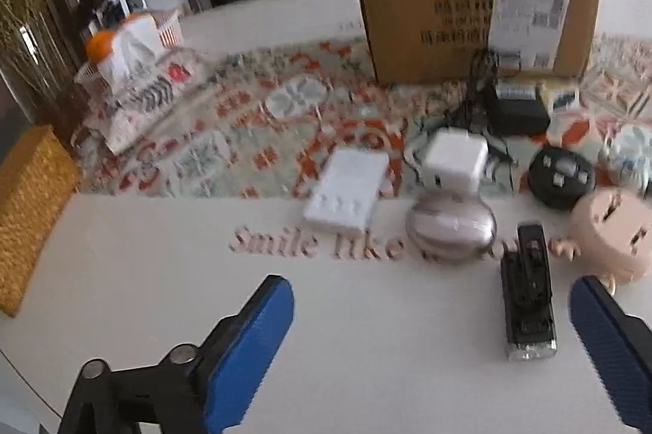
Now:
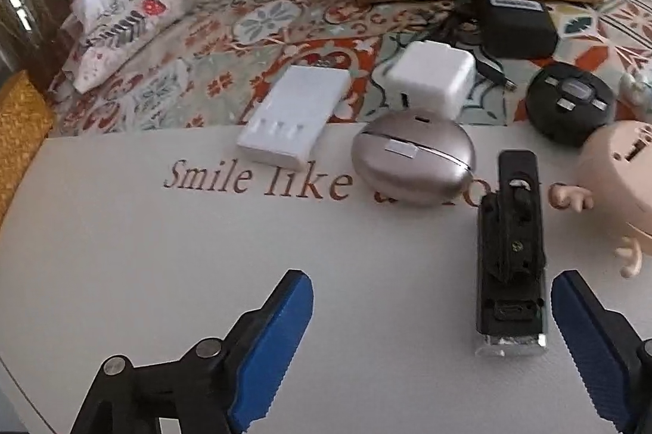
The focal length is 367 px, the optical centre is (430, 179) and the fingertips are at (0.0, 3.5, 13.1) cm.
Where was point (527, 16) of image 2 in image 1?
[525, 106]
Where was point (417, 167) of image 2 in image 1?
[457, 235]
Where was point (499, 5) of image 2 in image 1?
[503, 98]
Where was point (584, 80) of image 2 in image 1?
[571, 158]
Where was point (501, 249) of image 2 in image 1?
[524, 286]
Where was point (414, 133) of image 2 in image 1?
[452, 210]
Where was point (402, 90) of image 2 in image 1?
[436, 173]
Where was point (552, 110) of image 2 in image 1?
[549, 187]
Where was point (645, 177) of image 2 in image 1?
[616, 231]
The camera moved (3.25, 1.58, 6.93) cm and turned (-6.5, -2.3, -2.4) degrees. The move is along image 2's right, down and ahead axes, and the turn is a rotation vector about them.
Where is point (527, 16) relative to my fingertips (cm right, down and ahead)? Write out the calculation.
Same point in image 1: (525, 106)
Lens distortion: too large to triangulate
Depth by eye ≈ 23.2 cm
Right of the camera ≈ 6.8 cm
Down from the camera ≈ -11.4 cm
Offset = (right, down, depth) - fingertips = (6.8, -11.4, 23.2) - (0.0, 3.5, 13.1) = (6.8, -14.9, 10.1) cm
Between the fingers? no
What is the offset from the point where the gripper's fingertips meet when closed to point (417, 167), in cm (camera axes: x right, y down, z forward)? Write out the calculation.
Same point in image 1: (457, 235)
Lens distortion: small
With the camera's turn undone = (457, 235) rotated by (6.5, 2.3, 2.4) degrees = (470, 194)
Parallax in x = 470 - 417 = 53 px
Pixels from centre = 470 - 430 = 40 px
Depth = (focal length × move right - pixels from centre × move ahead) / parallax = (367 × 3.25 - 40 × 6.93) / 53 = (1192.75 - 277.2) / 53 = 915.55 / 53 = 17.3 cm
Right of the camera = (x - centre x) × depth / focal length = (417 - 430) × 17.3 / 367 = -0.6 cm
Down from the camera = (y - centre y) × depth / focal length = (167 - 179) × 17.3 / 367 = -0.6 cm
Offset = (right, down, depth) - fingertips = (-0.6, -0.6, 17.3) - (0.0, 3.5, 13.1) = (-0.6, -4.1, 4.2) cm
Between the fingers? no
